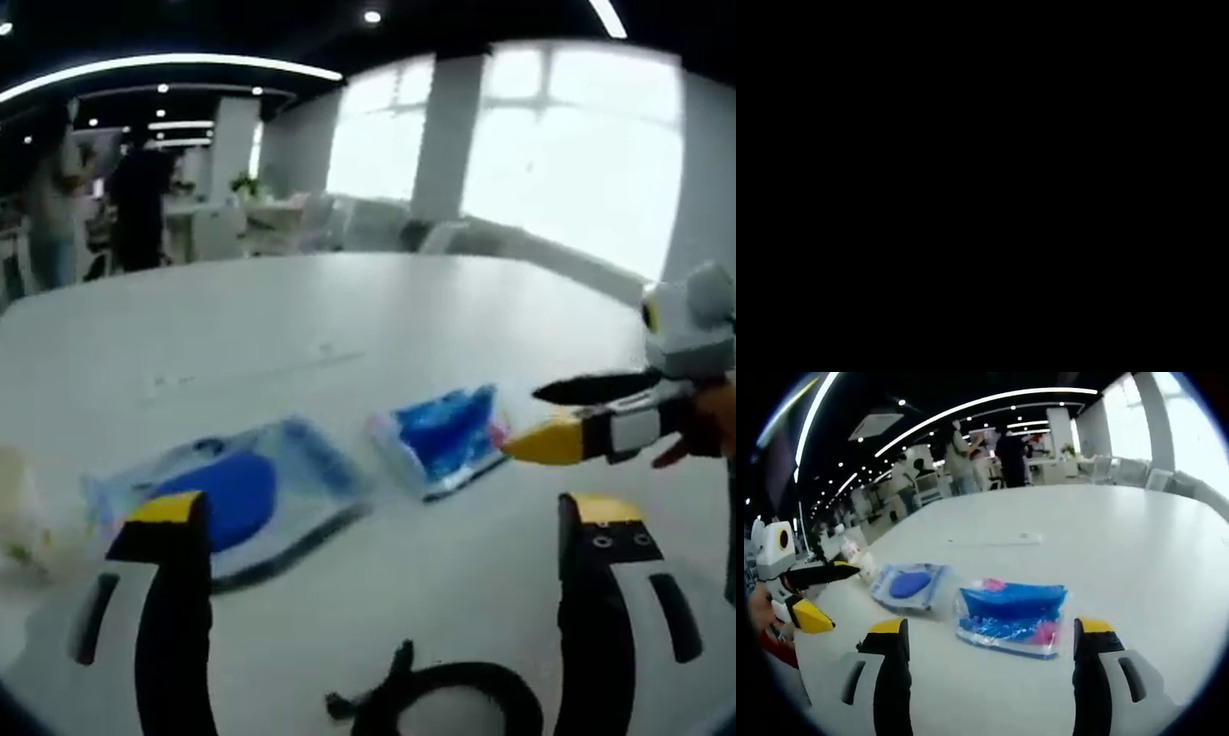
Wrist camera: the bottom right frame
1. is the thin white strip at <997, 540> nearer to camera compared to pixel <916, 444>
Yep
2. How far away does pixel <1025, 532> sit from the point where this was shot, in centimeters?
38 cm
3. Quick check: how far is the thin white strip at <997, 540> from pixel <869, 602>, in centimeters?
34 cm
4. Of the two, pixel <869, 602> and pixel <870, 483>, which one is farther back?
Pixel <870, 483>
5. Which is more close to camera, pixel <1030, 426> or pixel <1062, 501>?
Pixel <1062, 501>
6. Looking at this photo, what's the depth of pixel <1025, 562>, in centimeters?
29 cm
